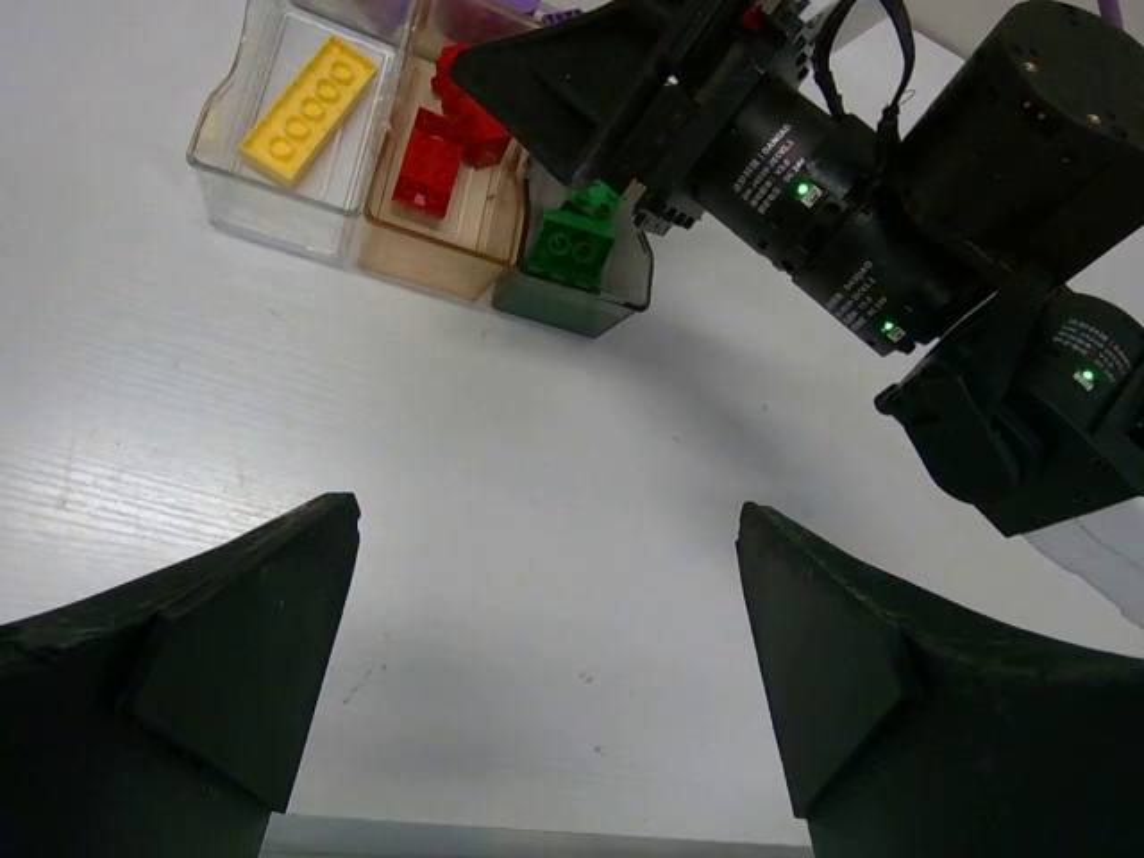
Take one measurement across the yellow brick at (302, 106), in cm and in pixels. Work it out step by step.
Actual size: about 3.3 cm
Endpoints: (284, 93), (332, 130)
Size in pixels = sqrt((332 - 284)^2 + (130 - 93)^2) = 61 px
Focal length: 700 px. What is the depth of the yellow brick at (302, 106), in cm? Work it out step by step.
Distance = focal length * actual size / size in pixels = 700 * 3.3 / 61 = 37.9 cm
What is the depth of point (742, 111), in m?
0.256
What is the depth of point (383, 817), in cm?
35.5
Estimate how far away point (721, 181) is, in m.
0.269
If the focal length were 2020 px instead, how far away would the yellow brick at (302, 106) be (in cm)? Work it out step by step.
Distance = focal length * actual size / size in pixels = 2020 * 3.3 / 61 = 109.3 cm
